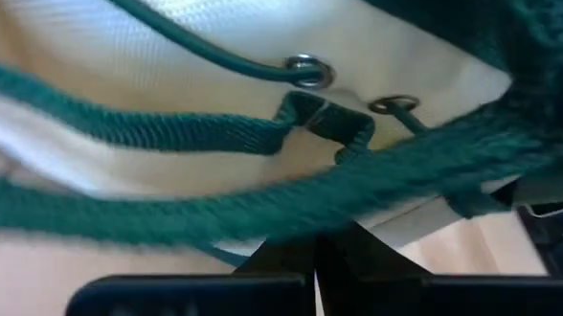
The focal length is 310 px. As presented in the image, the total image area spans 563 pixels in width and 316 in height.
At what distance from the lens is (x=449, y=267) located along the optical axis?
208mm

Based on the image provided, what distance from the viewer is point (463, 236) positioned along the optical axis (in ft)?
0.753

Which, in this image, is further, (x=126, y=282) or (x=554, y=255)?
(x=554, y=255)

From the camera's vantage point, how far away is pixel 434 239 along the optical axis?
0.704 ft

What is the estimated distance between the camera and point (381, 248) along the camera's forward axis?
0.068 metres

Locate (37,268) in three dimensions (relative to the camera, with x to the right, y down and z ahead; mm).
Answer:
(-93, 42, 118)

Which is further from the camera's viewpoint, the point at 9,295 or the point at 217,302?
the point at 9,295

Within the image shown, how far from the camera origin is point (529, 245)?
26.1 centimetres

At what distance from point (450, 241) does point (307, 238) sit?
19.0 cm

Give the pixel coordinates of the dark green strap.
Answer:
(263, 206)

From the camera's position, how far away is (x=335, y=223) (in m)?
0.083

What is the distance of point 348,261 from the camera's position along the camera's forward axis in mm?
64

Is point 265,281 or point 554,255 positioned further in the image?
point 554,255

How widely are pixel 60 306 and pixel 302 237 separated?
10.2cm

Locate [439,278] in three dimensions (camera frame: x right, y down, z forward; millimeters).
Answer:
(19, 14, 36)

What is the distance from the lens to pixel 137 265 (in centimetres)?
13.3

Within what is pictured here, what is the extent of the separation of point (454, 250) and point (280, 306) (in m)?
0.225

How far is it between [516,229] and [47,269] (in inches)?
12.89
